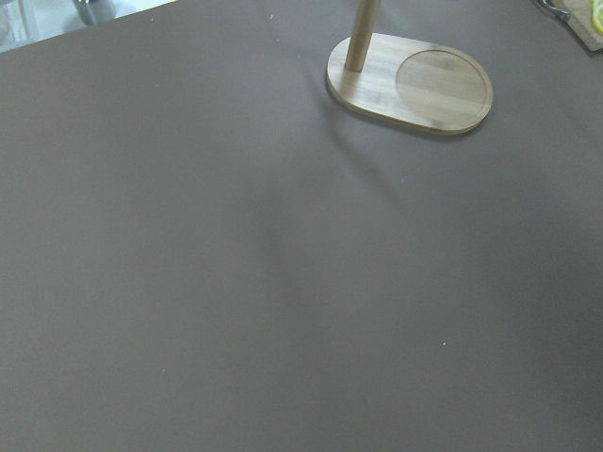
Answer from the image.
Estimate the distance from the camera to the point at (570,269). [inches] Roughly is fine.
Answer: 19 inches
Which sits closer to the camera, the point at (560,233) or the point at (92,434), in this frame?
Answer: the point at (92,434)
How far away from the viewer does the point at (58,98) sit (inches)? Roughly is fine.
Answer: 21 inches
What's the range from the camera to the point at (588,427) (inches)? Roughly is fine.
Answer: 17 inches
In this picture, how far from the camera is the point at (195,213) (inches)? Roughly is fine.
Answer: 19 inches
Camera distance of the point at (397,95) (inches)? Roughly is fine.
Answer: 22 inches
